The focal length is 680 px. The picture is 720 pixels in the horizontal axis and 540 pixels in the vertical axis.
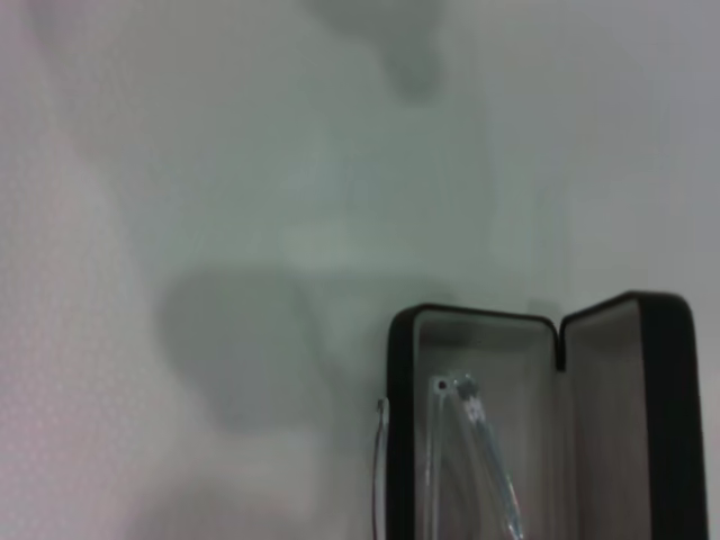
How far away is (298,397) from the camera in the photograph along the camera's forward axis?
22.3 centimetres

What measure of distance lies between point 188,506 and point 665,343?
14.7 cm

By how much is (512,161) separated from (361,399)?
122mm

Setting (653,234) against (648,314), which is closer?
(648,314)

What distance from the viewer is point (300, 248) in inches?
9.13

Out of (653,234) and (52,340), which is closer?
(52,340)

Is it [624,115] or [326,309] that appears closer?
[326,309]

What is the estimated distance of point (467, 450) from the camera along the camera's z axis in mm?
244

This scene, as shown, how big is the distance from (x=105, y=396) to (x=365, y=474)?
0.088m

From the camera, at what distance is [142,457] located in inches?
7.78

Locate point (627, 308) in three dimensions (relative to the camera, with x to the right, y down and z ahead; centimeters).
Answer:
(7.9, 1.1, 20.9)

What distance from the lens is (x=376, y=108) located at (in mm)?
257

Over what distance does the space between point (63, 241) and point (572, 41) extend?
24.4 cm

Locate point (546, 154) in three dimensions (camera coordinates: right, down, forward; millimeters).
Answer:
(78, -51, 297)

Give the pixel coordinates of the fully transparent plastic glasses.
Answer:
(479,473)

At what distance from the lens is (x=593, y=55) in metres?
0.329

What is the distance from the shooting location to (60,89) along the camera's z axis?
0.661 ft

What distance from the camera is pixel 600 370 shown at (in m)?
0.226
